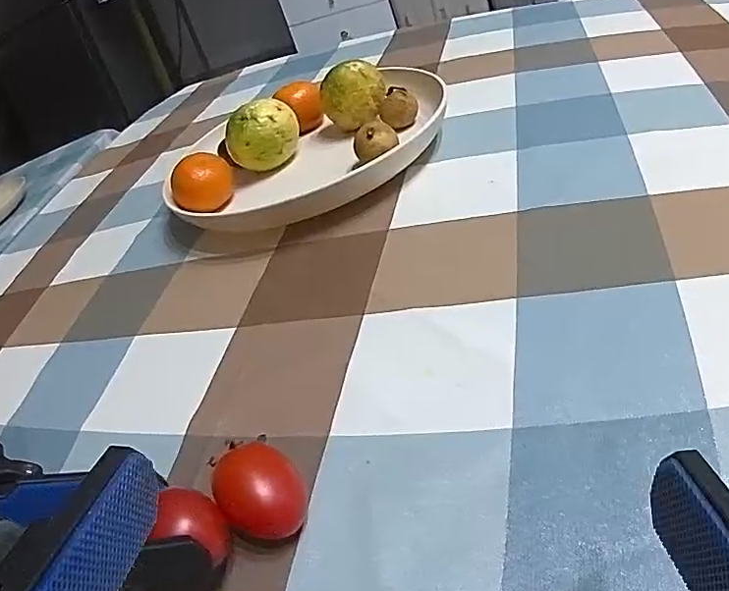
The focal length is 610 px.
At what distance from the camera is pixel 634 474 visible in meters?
0.163

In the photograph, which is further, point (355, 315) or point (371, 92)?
point (371, 92)

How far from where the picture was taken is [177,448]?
0.234 metres

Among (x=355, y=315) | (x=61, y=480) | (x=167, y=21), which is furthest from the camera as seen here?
(x=167, y=21)

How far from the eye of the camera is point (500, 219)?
28.8cm

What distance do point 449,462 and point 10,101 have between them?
2709mm

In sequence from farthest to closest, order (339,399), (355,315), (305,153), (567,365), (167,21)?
1. (167,21)
2. (305,153)
3. (355,315)
4. (339,399)
5. (567,365)

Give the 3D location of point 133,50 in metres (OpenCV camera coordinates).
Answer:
(-0.938, -0.971, 2.147)

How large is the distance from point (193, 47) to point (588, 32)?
2253 millimetres

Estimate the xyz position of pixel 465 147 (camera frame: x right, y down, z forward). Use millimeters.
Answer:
(61, -90, 356)

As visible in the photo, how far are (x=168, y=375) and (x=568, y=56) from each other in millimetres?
374

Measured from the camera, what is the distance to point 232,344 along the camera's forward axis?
27.7 cm

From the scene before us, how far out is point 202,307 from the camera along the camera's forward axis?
0.310 m

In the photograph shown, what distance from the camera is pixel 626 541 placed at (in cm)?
14.9

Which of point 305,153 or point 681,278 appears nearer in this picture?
point 681,278

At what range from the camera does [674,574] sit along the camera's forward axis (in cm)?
13.5

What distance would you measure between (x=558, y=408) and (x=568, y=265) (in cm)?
7.7

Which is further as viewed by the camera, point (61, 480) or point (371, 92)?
point (371, 92)

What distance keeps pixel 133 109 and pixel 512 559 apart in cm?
237.9

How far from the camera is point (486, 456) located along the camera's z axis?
18.8 cm

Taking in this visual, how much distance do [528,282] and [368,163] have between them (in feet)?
0.384

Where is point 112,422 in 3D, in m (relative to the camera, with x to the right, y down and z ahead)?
(-0.118, 0.059, 0.259)

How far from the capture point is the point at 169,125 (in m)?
0.625
